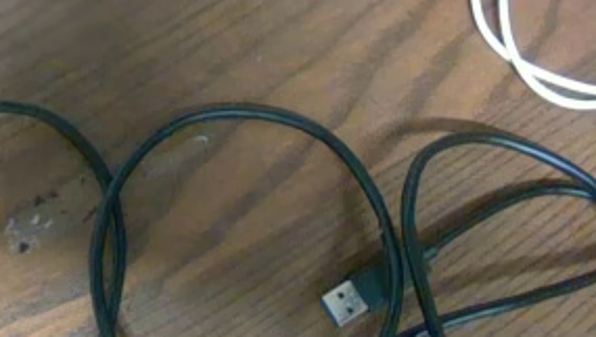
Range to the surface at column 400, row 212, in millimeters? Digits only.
263
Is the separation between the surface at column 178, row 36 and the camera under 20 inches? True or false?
true
